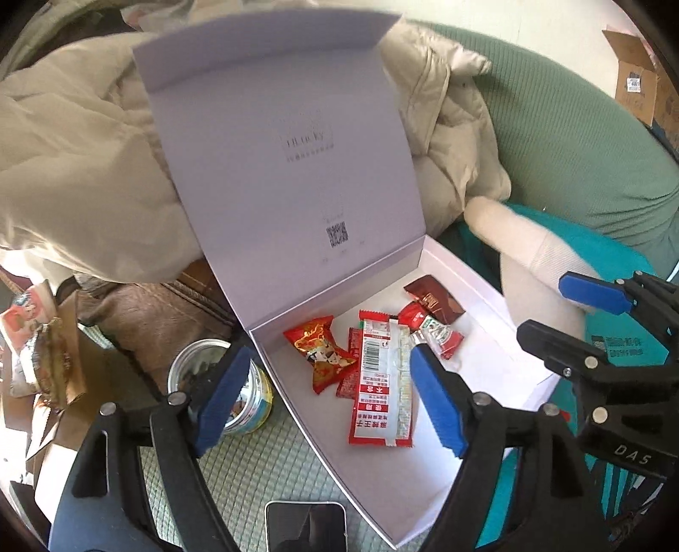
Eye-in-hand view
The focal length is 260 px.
Not the pixel distance, the real one: how far is the small red sachet at column 442, row 336 from the white box at column 488, row 370? 68 mm
Is the red candy packet at column 322, row 353 more remote from the camera than the dark brown packet at column 433, row 300? no
Less than 500 mm between the lens and the white box at column 488, row 370? yes
Depth to the point at column 300, row 189, please. 205 mm
What distance separates the small red sachet at column 442, row 336 from the camera? 251 mm
Straight-line distance, the dark brown packet at column 433, row 300 to the long red-and-white packet at column 382, row 383? 115 mm
How far does the camera sit from the long red-and-white packet at column 382, row 383? 222 mm
Relative to the camera, is the point at column 497, row 322 farther off than the point at column 153, row 198? yes
